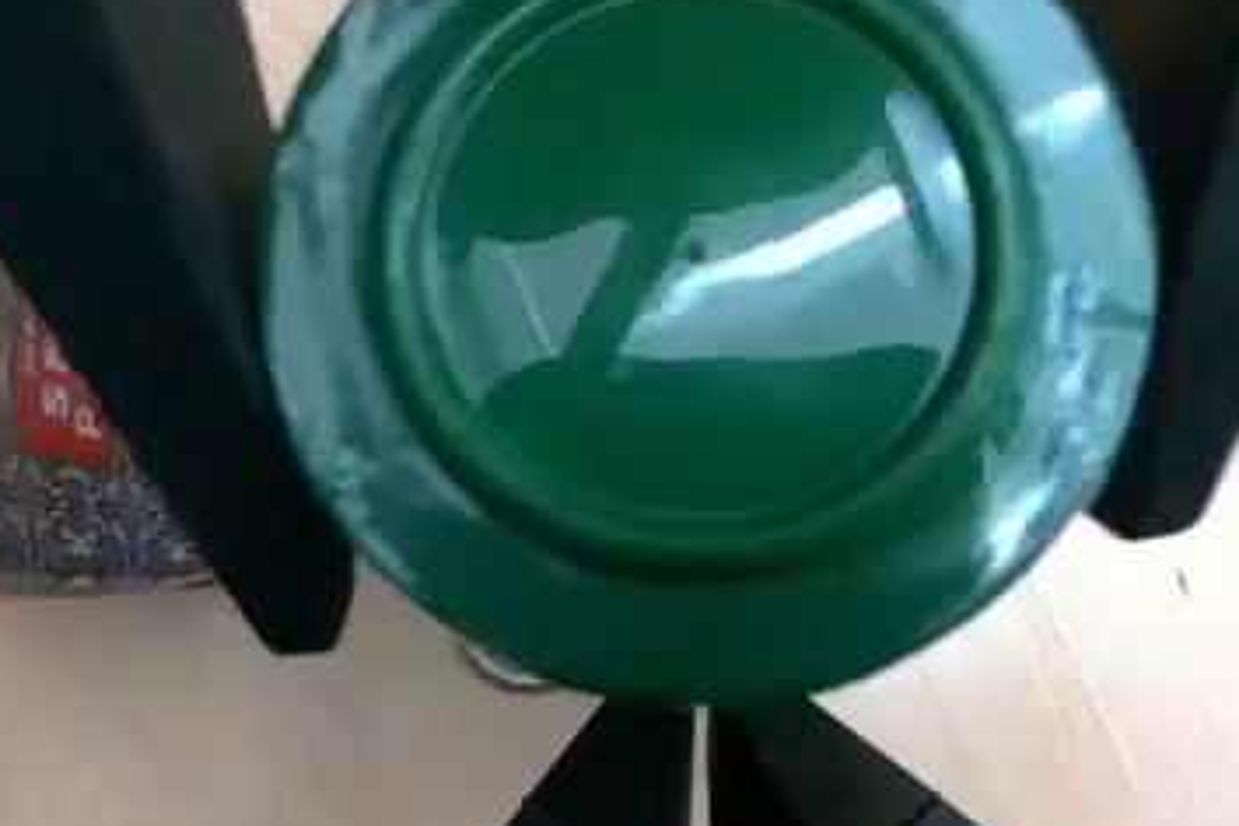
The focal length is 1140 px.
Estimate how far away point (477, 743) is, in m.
0.161
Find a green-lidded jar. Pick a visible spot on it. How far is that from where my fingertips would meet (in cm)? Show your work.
Where the fingertips would meet: pixel (693, 695), depth: about 10.9 cm
Green-lidded jar: pixel (712, 229), depth: about 5.7 cm
Forward = object depth - fingertip depth = 5.7 - 10.9 = -5.2 cm
Right of the fingertips: about -0.4 cm
Down from the fingertips: about -3.2 cm
Distance = sqrt(forward^2 + right^2 + down^2) = sqrt((-5.2)^2 + (-0.4)^2 + (-3.2)^2) = 6.1 cm
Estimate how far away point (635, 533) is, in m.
0.055
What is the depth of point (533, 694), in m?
0.161
